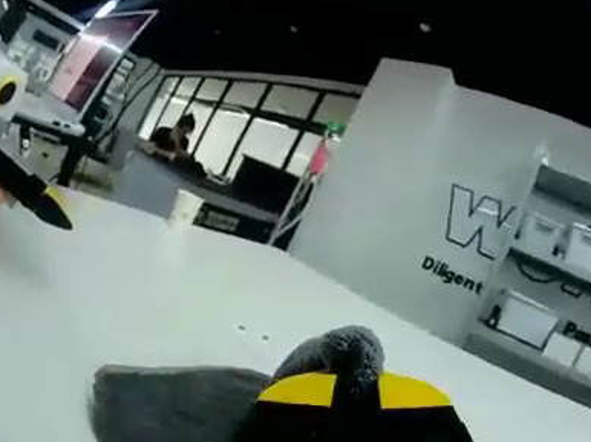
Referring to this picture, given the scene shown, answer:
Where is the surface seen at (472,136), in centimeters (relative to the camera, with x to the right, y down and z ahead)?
(148.8, -73.5, 241.2)

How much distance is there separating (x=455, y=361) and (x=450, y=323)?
1.865 metres

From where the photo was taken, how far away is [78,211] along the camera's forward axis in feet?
1.627

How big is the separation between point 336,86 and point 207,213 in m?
2.586

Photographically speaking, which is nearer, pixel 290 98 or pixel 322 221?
pixel 322 221

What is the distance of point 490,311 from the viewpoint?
78.70 inches

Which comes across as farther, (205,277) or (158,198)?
(158,198)

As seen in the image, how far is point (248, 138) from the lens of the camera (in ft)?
15.679

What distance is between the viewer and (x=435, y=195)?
2501 mm

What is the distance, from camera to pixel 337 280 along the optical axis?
2797mm

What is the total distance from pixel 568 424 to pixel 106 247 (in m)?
0.900

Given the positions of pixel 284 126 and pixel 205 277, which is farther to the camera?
pixel 284 126

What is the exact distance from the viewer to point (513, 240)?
1.563 m

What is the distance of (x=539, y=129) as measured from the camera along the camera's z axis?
6.851 ft

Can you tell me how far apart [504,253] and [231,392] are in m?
1.829

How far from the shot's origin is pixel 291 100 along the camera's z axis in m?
4.448

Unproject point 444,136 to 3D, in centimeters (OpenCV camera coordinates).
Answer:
(127.7, -74.4, 254.1)

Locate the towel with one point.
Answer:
[159,416]
